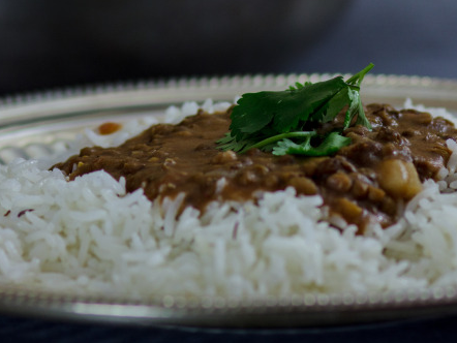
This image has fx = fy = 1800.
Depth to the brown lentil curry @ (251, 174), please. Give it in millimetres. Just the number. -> 425
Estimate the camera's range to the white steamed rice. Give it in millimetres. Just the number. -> 410
